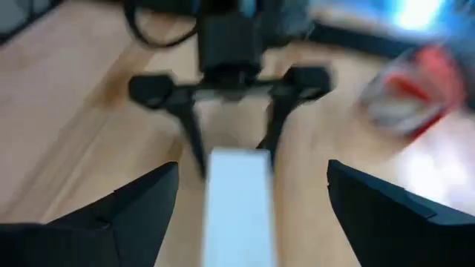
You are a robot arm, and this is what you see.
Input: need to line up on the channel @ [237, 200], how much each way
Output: 1.0 cm to the left; 5.9 cm down.
